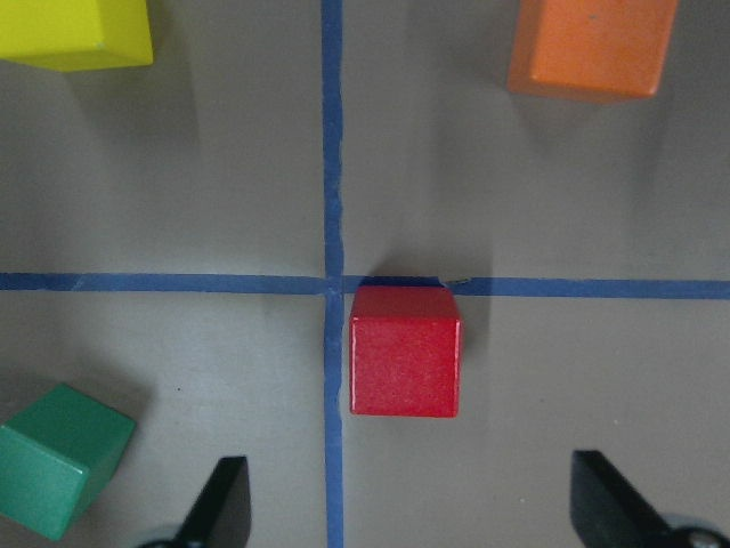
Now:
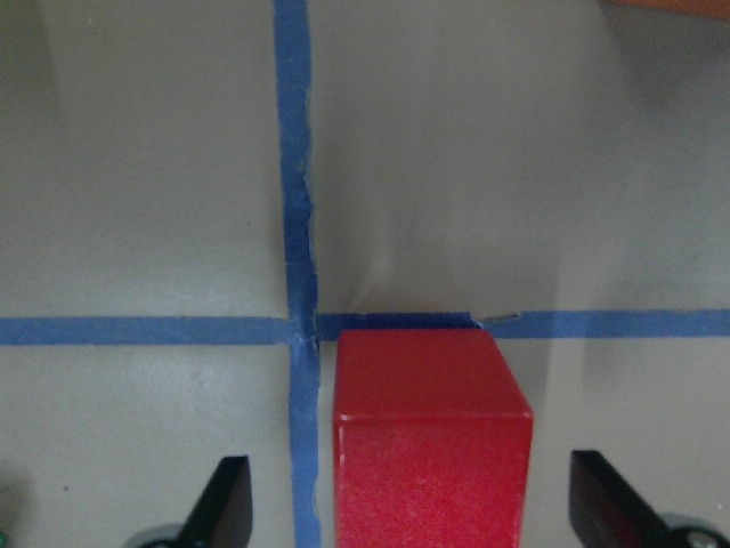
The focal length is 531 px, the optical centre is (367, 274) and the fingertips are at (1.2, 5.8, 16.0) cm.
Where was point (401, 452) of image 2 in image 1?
[388, 340]
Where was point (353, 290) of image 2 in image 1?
[365, 262]
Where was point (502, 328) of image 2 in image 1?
[459, 288]
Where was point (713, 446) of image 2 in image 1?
[604, 375]
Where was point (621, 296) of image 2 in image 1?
[533, 269]
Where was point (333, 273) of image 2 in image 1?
[353, 250]
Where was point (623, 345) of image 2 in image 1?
[537, 301]
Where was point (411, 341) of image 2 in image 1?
[400, 291]
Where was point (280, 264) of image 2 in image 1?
[321, 244]
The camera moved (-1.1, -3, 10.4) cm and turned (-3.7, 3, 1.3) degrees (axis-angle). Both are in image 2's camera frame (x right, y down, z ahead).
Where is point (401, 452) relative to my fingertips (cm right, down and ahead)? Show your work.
Same point in image 1: (388, 340)
Lens distortion: small
Without the rotation = (388, 340) rotated by (3.7, -3, -1.3) degrees = (361, 305)
Shift in y = 305 - 452 = -147 px
Pixels from centre = 305 - 274 = 31 px
Depth = (focal length * move down - pixels from centre * move ahead) / shift = (531 * (-3) - 31 * 10.4) / (-147) = (-1593 - 322.4) / (-147) = -1915.4 / (-147) = 13.0 cm
Right of the camera = (x - centre x) * depth / focal length = (401 - 367) * 13.0 / 531 = 0.8 cm
Down from the camera = (y - centre y) * depth / focal length = (452 - 274) * 13.0 / 531 = 4.4 cm
From the fingertips = (right, down, depth) - fingertips = (0.8, 4.4, 13.0) - (1.2, 5.8, 16.0) = (-0.4, -1.4, -3.0) cm
Between the fingers? maybe
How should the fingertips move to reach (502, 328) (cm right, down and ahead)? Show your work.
Same point in image 1: (459, 288)
Lens distortion: small
Without the rotation = (459, 288) rotated by (3.7, -3, -1.3) degrees = (431, 252)
Shift in y = 252 - 328 = -76 px
Pixels from centre = 252 - 274 = -22 px
Depth = (focal length * move down - pixels from centre * move ahead) / shift = (531 * (-3) - (-22) * 10.4) / (-76) = (-1593 - (-228.8)) / (-76) = -1364.2 / (-76) = 17.9 cm
Right of the camera = (x - centre x) * depth / focal length = (502 - 367) * 17.9 / 531 = 4.6 cm
Down from the camera = (y - centre y) * depth / focal length = (328 - 274) * 17.9 / 531 = 1.8 cm
From the fingertips = (right, down, depth) - fingertips = (4.6, 1.8, 17.9) - (1.2, 5.8, 16.0) = (3.4, -4.0, 1.9) cm
Between the fingers? no
